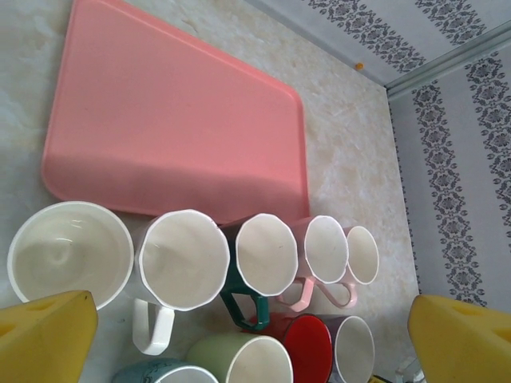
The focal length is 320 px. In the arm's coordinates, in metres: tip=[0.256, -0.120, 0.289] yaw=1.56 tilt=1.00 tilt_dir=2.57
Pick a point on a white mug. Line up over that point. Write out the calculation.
White mug: at (181, 255)
Going straight down, the gripper lands at: (66, 302)
Gap right in the image ~ 0.082 m
Gap up in the image ~ 0.046 m
Image right, in the arm's axes = (cos(yaw), sin(yaw)) = (cos(1.56), sin(1.56)) = (0.011, 1.000)
Image up, in the arm's axes = (-sin(yaw), cos(yaw)) = (-1.000, 0.011)
Move = gap right * image right + gap up * image up = 0.082 * (0.011, 1.000) + 0.046 * (-1.000, 0.011) = (-0.045, 0.083) m
New position = tip + move = (0.256, -0.120) + (-0.045, 0.083) = (0.211, -0.037) m
Length of the move = sqrt((-0.045)**2 + 0.083**2) = 0.094 m
Lined up before the move (within 0.02 m)? 0.094 >= 0.02, so no
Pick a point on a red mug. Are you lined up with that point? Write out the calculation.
Red mug: at (304, 335)
Going straight down, the gripper lands at: (66, 302)
Gap right in the image ~ 0.257 m
Gap up in the image ~ -0.035 m
Image right, in the arm's axes = (cos(yaw), sin(yaw)) = (cos(1.56), sin(1.56)) = (0.011, 1.000)
Image up, in the arm's axes = (-sin(yaw), cos(yaw)) = (-1.000, 0.011)
Move = gap right * image right + gap up * image up = 0.257 * (0.011, 1.000) + (-0.035) * (-1.000, 0.011) = (0.038, 0.257) m
New position = tip + move = (0.256, -0.120) + (0.038, 0.257) = (0.294, 0.137) m
Length of the move = sqrt(0.038**2 + 0.257**2) = 0.260 m
Lined up (within 0.02 m)? 0.260 >= 0.02, so no
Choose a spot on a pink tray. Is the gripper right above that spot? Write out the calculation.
Pink tray: at (165, 124)
Going straight down, the gripper lands at: (66, 302)
Gap right in the image ~ 0.074 m
Gap up in the image ~ 0.220 m
Image right, in the arm's axes = (cos(yaw), sin(yaw)) = (cos(1.56), sin(1.56)) = (0.011, 1.000)
Image up, in the arm's axes = (-sin(yaw), cos(yaw)) = (-1.000, 0.011)
Move = gap right * image right + gap up * image up = 0.074 * (0.011, 1.000) + 0.220 * (-1.000, 0.011) = (-0.219, 0.076) m
New position = tip + move = (0.256, -0.120) + (-0.219, 0.076) = (0.037, -0.044) m
Length of the move = sqrt((-0.219)**2 + 0.076**2) = 0.232 m
Lined up (within 0.02 m)? 0.232 >= 0.02, so no
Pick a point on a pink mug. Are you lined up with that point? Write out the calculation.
Pink mug: at (320, 237)
Going straight down, the gripper lands at: (66, 302)
Gap right in the image ~ 0.264 m
Gap up in the image ~ 0.085 m
Image right, in the arm's axes = (cos(yaw), sin(yaw)) = (cos(1.56), sin(1.56)) = (0.011, 1.000)
Image up, in the arm's axes = (-sin(yaw), cos(yaw)) = (-1.000, 0.011)
Move = gap right * image right + gap up * image up = 0.264 * (0.011, 1.000) + 0.085 * (-1.000, 0.011) = (-0.082, 0.265) m
New position = tip + move = (0.256, -0.120) + (-0.082, 0.265) = (0.174, 0.145) m
Length of the move = sqrt((-0.082)**2 + 0.265**2) = 0.277 m
Lined up (within 0.02 m)? 0.277 >= 0.02, so no
